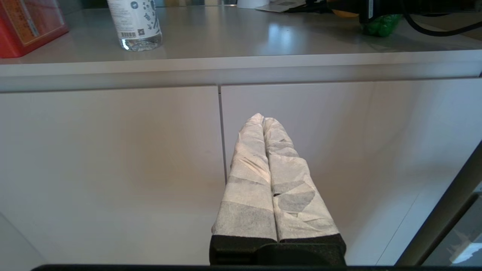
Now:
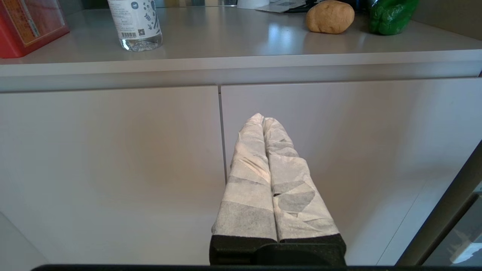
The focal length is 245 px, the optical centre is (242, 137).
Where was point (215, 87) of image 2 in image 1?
[215, 87]
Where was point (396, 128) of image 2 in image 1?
[396, 128]
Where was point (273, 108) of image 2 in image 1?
[273, 108]
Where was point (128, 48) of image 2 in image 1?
[127, 48]
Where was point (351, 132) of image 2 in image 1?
[351, 132]
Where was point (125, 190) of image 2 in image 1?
[124, 190]
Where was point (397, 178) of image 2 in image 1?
[397, 178]
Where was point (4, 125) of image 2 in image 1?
[3, 126]
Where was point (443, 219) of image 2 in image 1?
[442, 219]
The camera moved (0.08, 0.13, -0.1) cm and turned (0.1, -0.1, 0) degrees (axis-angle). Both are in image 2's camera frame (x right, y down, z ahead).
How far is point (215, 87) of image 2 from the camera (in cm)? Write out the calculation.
Match in image 1: (215, 87)
Lens distortion: small
With the camera's turn undone = (215, 87) rotated by (-0.1, 0.1, 0) degrees = (215, 87)
Parallax in x = 215 - 215 = 0 px, too small to triangulate
Estimated depth ≈ 38.1 cm
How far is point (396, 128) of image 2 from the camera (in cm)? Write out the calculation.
Match in image 1: (396, 128)
Lens distortion: small
With the camera's turn undone = (396, 128) rotated by (-0.1, 0.1, 0) degrees = (397, 128)
Parallax in x = 397 - 396 = 1 px, too small to triangulate
Estimated depth ≈ 44.2 cm
